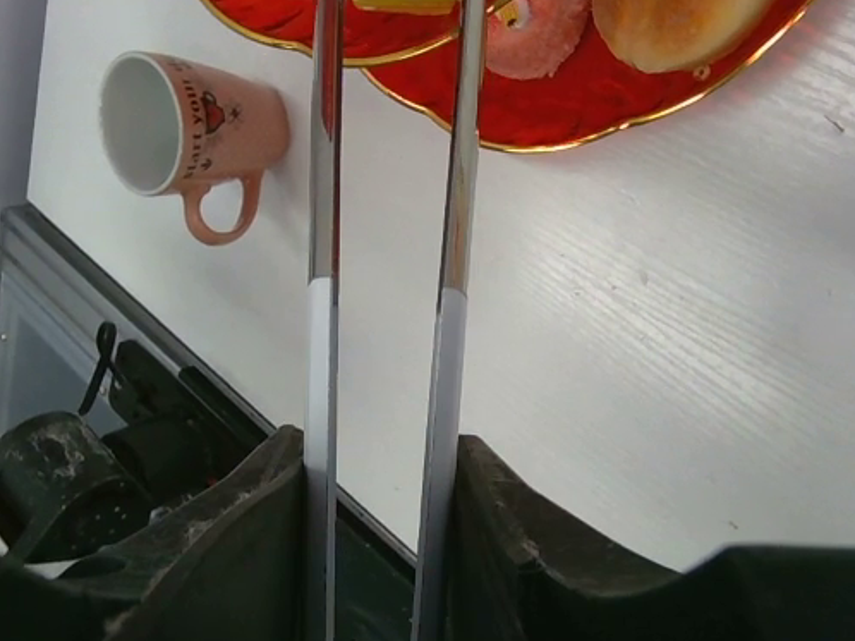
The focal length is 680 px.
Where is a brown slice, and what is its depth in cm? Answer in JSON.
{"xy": [672, 9], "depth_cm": 22.2}
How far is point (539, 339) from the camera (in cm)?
33.4
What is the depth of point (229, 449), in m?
0.480
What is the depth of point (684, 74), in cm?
24.2
